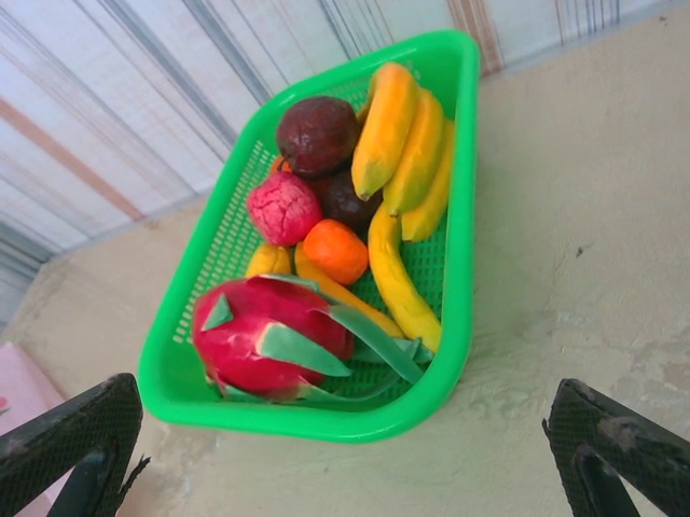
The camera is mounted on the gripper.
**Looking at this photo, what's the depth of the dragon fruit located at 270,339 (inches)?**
10.9

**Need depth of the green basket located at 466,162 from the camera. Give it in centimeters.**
28.5

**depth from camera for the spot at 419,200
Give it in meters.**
0.332

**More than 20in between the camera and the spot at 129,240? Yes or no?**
Yes

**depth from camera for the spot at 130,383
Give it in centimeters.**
8.8

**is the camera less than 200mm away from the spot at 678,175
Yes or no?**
No

